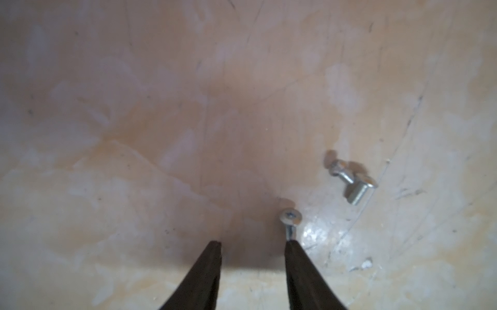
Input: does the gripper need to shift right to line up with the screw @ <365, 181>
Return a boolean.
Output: True
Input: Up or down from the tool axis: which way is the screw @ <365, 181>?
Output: up
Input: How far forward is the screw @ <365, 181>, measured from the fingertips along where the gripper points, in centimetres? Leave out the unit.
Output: 1
